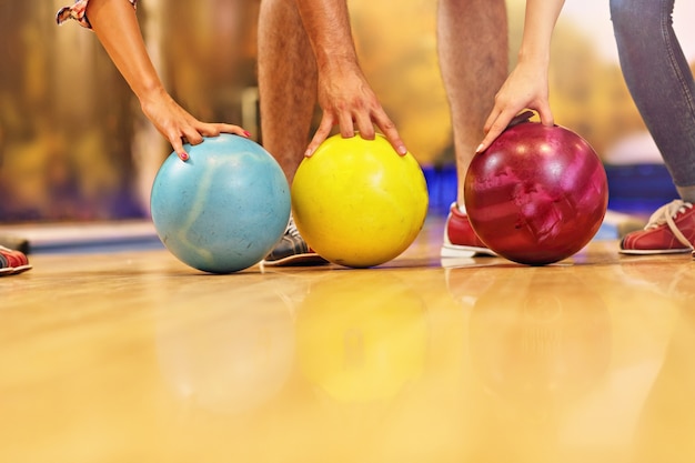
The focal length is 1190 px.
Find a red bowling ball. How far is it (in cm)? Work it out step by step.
Position in the image: (536, 193)
Edges: (473, 229), (597, 158)
Size in the image = √((597 - 473)² + (229 - 158)²) = 143 px
Physical size ≈ 21.5 cm
Depth = focal length × physical size / size in the image = 1190 × 21.5 / 143 = 178.9 cm
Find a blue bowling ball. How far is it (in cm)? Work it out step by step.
Position in the image: (220, 204)
Edges: (159, 237), (282, 172)
Size in the image = √((282 - 159)² + (237 - 172)²) = 139 px
Physical size ≈ 21.5 cm
Depth = focal length × physical size / size in the image = 1190 × 21.5 / 139 = 184.1 cm
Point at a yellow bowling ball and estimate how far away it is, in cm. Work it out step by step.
Position in the image: (359, 201)
Edges: (292, 189), (426, 212)
Size in the image = √((426 - 292)² + (212 - 189)²) = 136 px
Physical size ≈ 21.4 cm
Depth = focal length × physical size / size in the image = 1190 × 21.4 / 136 = 187.2 cm
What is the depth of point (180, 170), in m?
1.840
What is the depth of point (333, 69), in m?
1.956
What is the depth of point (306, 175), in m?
1.903
